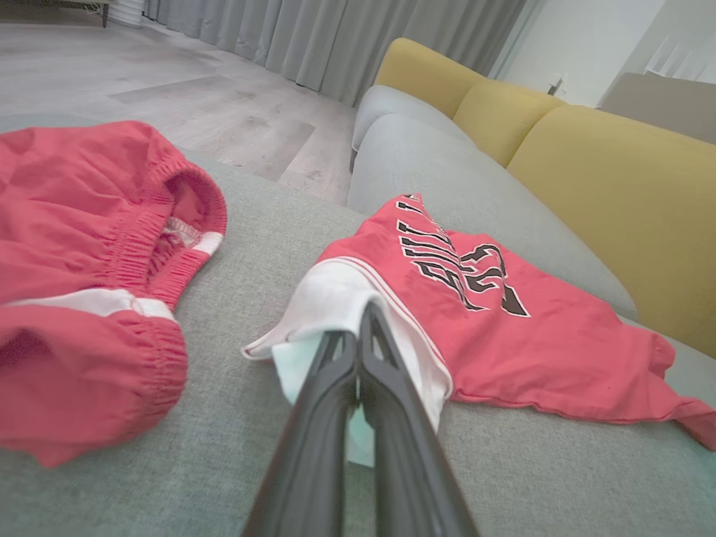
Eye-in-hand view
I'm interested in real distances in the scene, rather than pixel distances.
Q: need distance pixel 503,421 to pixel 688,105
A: 1.56m
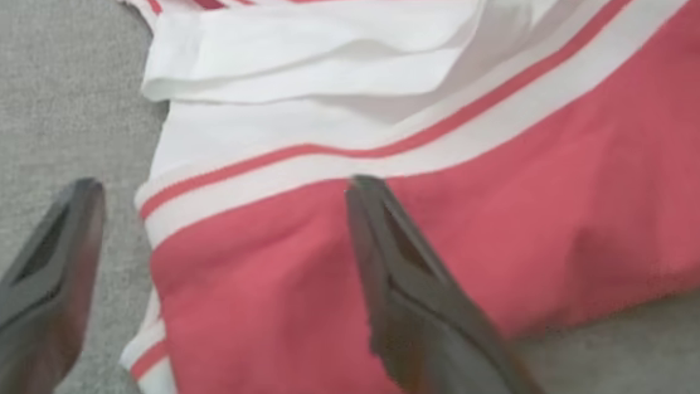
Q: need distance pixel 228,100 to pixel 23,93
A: 0.07m
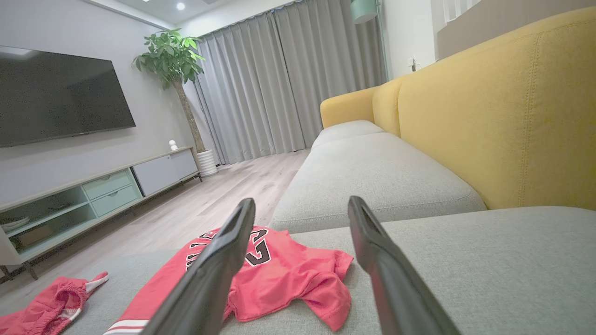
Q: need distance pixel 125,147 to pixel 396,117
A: 2.68m
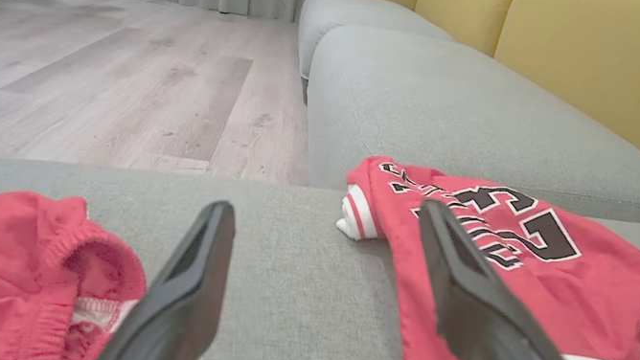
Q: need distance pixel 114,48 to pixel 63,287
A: 2.09m
